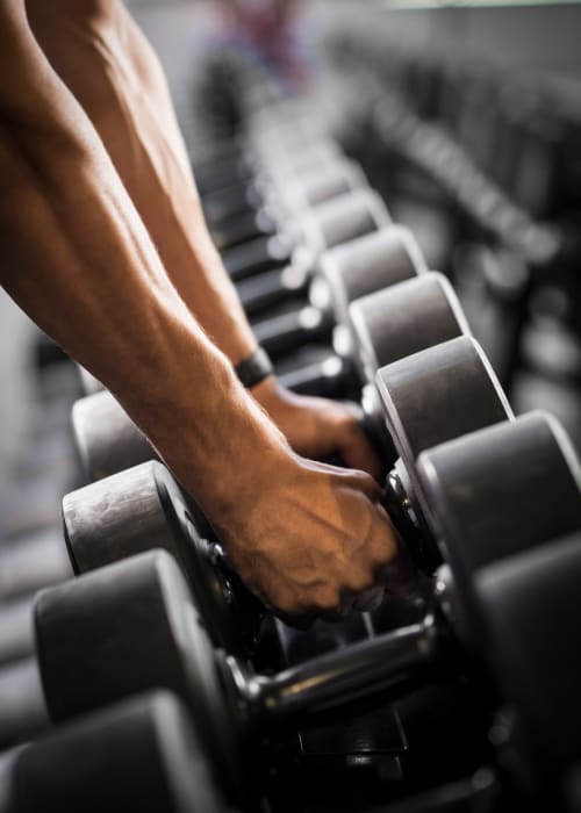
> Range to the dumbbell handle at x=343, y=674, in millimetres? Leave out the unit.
744
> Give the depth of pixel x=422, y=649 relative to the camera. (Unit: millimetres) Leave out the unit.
743
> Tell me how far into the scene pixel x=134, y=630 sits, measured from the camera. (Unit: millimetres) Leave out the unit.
682
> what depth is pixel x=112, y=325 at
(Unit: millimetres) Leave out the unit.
719
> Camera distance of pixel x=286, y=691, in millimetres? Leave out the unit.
745
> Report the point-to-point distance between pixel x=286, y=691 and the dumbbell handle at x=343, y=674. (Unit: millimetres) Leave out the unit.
39
